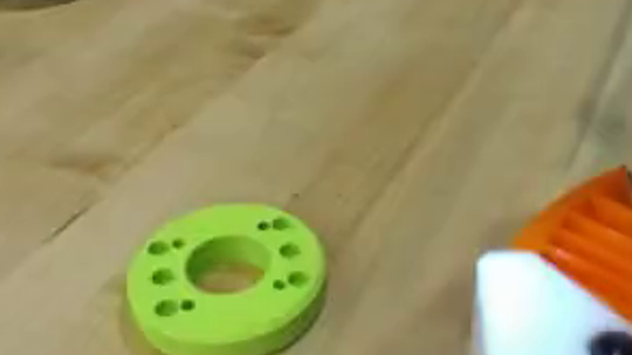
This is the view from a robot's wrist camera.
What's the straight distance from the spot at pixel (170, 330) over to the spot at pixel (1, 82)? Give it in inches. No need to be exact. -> Roughly 10 inches.
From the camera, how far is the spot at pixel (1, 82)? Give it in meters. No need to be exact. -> Roughly 0.54 meters.
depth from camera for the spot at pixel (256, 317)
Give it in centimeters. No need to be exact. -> Roughly 35 centimeters.
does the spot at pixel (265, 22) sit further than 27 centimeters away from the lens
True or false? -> True.
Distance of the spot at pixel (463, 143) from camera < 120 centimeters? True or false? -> True.
